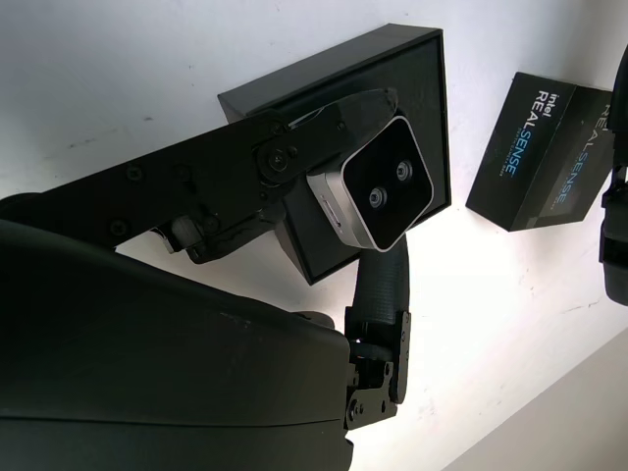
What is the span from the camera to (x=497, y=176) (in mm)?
249

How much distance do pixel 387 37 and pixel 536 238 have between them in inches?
9.19

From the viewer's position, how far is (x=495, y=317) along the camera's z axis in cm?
34.4

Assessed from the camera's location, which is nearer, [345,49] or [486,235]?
[345,49]

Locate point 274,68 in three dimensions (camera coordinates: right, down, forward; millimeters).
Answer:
(-20, -71, 161)

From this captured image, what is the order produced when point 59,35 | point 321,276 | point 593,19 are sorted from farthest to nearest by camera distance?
point 593,19 → point 321,276 → point 59,35

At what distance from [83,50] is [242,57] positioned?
0.055 metres

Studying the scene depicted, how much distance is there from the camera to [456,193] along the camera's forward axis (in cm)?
25.8

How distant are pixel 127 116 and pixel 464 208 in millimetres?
211

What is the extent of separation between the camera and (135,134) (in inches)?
5.87

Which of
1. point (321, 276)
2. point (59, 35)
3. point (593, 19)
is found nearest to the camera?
point (59, 35)

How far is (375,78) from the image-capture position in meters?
0.144

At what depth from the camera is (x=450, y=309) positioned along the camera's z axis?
305 millimetres

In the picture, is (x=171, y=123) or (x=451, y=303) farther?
(x=451, y=303)

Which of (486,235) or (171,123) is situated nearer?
(171,123)

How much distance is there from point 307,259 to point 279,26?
0.096 meters

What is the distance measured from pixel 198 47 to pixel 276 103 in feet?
0.137

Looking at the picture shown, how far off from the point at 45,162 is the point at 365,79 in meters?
0.121

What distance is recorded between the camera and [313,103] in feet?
0.450

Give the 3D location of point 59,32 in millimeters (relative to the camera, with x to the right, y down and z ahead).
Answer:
(-85, -66, 124)

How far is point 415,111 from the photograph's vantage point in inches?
6.29

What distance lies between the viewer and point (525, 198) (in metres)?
0.239

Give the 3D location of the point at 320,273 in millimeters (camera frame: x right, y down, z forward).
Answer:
(-1, 16, 171)
